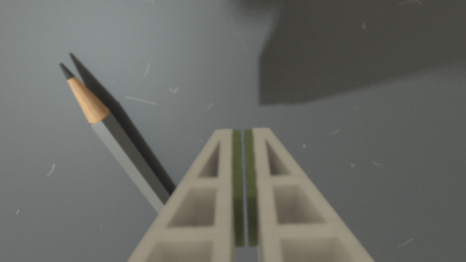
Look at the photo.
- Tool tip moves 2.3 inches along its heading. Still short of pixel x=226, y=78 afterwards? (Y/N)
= N.
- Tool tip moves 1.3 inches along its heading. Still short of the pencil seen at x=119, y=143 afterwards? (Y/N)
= N.
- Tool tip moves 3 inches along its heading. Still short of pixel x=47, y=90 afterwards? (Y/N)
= N.
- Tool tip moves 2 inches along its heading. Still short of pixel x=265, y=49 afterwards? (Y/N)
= N.
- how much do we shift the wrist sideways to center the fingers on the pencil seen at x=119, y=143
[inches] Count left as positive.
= 1.6
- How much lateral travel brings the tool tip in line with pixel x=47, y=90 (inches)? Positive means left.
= 2.5
